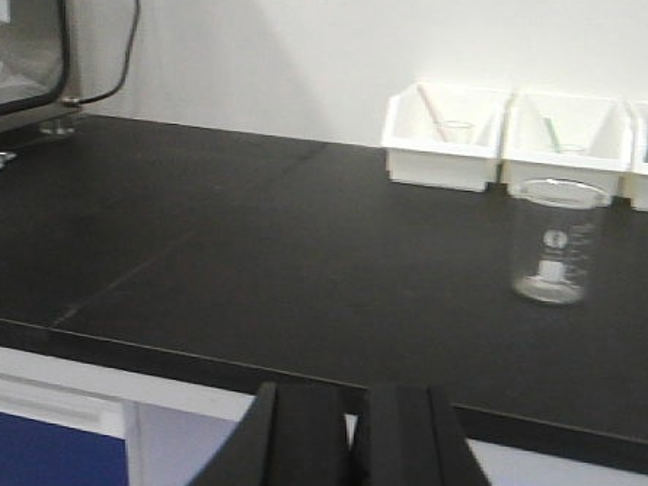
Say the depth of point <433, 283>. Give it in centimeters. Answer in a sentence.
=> Point <433, 283> has a depth from the camera of 66.1 centimeters.
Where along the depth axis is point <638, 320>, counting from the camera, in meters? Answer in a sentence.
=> Looking through the camera, point <638, 320> is about 0.595 meters away.
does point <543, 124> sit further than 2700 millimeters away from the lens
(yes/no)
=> no
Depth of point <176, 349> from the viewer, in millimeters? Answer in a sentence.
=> The camera sees point <176, 349> at a depth of 531 millimeters.
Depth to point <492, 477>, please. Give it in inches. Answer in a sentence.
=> From the viewpoint of this photo, point <492, 477> is 18.8 inches away.
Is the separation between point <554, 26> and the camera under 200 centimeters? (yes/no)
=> yes
